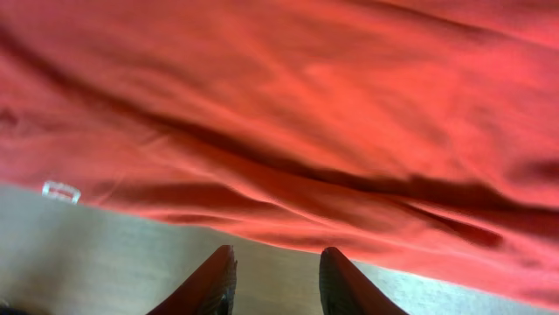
(1) Please estimate how far the fabric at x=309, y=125 lies ahead of the gripper tips along its pointing axis. I need it in cm.
Solution: 12.3 cm.
(2) Does reaching the fabric mean moving the hand left or right?
Solution: Right.
